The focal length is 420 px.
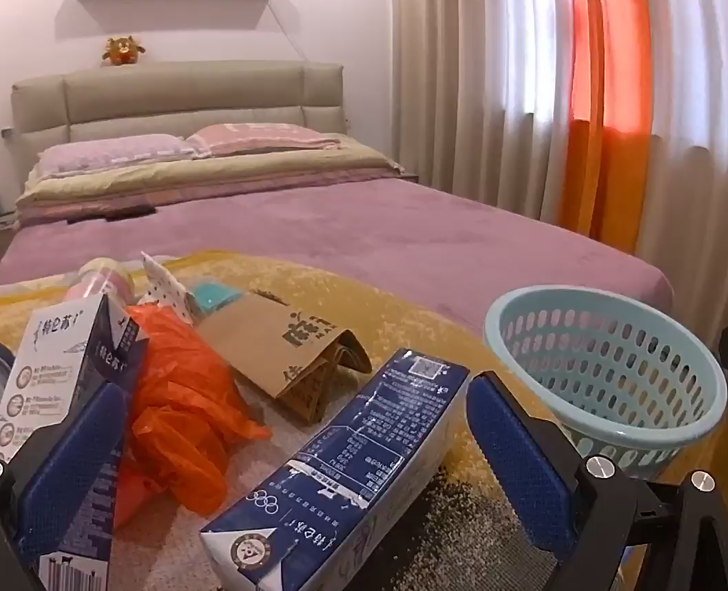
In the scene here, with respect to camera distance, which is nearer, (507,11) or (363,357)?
(363,357)

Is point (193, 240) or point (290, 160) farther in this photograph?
point (290, 160)

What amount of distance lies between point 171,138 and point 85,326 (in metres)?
1.784

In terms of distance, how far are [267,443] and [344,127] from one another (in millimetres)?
2545

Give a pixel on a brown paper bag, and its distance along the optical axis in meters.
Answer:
[291, 357], 0.210 meters

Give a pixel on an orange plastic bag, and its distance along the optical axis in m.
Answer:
[174, 412], 0.160 m

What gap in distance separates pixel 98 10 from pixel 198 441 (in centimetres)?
246.4

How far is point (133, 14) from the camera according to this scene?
5.448ft

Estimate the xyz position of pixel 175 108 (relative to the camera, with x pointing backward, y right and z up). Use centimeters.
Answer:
(-187.7, -95.0, 96.5)

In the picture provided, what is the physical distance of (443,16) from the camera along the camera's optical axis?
2094 mm

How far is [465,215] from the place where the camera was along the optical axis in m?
1.452

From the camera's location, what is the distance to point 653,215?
1.499 meters

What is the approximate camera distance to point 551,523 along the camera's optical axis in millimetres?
72

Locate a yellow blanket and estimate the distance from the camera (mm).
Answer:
(408, 309), 349 mm

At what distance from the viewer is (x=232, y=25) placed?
6.586 ft

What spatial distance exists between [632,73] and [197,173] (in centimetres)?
192.2

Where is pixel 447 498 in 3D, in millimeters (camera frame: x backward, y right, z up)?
(-188, 43, -98)

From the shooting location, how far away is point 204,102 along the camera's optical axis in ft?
6.417

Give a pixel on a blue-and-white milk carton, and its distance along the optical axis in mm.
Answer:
(339, 488), 130 mm

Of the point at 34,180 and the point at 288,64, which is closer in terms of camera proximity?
the point at 34,180

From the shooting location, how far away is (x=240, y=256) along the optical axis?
0.422 meters
